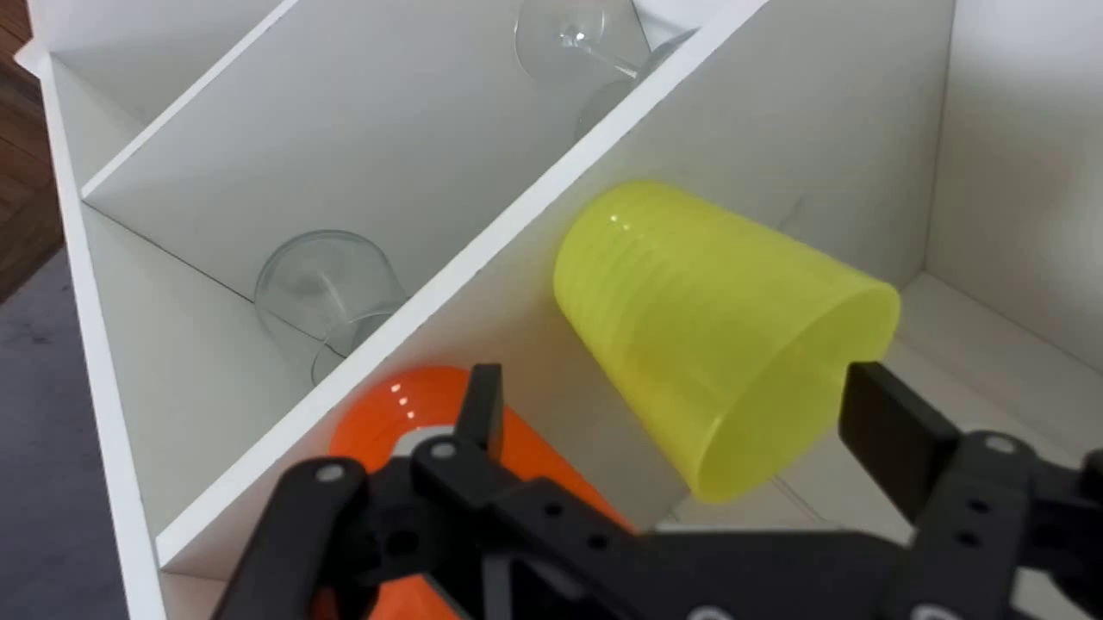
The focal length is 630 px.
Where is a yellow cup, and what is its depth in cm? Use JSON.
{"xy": [681, 294], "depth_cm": 17.9}
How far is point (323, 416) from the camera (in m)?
0.196
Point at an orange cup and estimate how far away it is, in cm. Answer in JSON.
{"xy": [389, 406], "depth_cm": 19.5}
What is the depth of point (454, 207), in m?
0.490
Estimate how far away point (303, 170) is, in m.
0.406
